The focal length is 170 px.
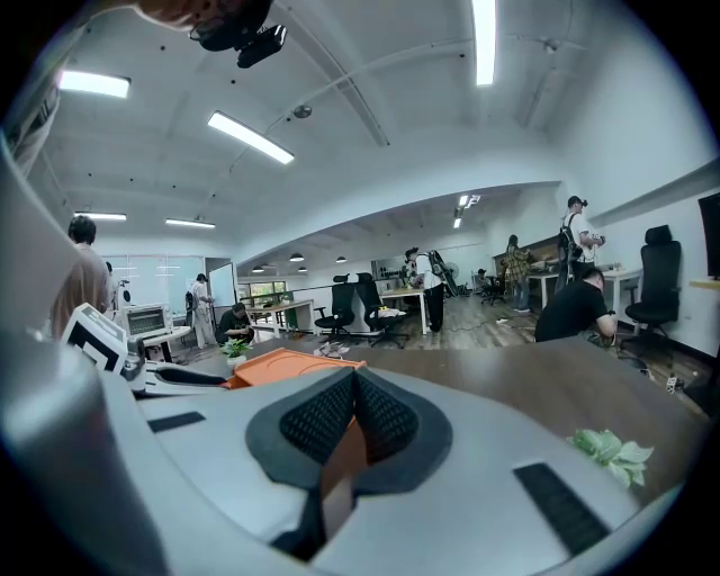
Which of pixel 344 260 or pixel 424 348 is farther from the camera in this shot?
pixel 344 260

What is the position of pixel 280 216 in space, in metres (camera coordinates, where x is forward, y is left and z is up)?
(3.843, 1.935, 1.704)

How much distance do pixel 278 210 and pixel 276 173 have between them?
93.2cm

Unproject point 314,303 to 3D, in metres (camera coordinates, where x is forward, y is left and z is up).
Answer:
(3.447, 0.916, -0.375)

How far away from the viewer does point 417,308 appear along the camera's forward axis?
14.657ft

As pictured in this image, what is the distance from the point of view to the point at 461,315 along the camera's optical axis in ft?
11.375

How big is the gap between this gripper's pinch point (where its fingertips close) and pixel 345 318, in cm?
268.7

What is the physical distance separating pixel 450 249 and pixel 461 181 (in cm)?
312.0

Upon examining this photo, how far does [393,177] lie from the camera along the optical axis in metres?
2.595

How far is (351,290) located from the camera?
9.196ft

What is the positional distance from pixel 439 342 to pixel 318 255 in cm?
475.9

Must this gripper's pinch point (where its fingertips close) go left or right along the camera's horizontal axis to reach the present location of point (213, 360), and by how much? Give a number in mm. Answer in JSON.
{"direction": "left", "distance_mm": 585}

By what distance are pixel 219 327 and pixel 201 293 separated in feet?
4.935

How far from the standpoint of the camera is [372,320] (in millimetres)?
2392

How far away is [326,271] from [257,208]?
299.4 centimetres

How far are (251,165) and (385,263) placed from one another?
4476 mm

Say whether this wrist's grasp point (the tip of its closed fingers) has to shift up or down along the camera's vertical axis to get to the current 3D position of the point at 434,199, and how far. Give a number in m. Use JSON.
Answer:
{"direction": "up", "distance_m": 1.422}

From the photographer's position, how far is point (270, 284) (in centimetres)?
542.7

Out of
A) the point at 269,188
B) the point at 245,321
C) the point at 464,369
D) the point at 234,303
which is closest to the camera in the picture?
the point at 464,369

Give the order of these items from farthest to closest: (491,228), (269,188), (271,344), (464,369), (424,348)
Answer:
1. (491,228)
2. (269,188)
3. (424,348)
4. (271,344)
5. (464,369)

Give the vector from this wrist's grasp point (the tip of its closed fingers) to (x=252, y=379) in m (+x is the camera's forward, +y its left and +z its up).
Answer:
(0.159, 0.193, -0.125)

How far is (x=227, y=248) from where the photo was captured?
15.064 feet

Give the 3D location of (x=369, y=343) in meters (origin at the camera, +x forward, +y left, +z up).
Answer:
(2.601, -0.172, -0.928)

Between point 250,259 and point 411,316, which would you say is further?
point 250,259

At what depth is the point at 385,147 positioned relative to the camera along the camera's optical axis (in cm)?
257.2

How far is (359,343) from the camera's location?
2648 millimetres

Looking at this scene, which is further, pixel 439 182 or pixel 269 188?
pixel 269 188
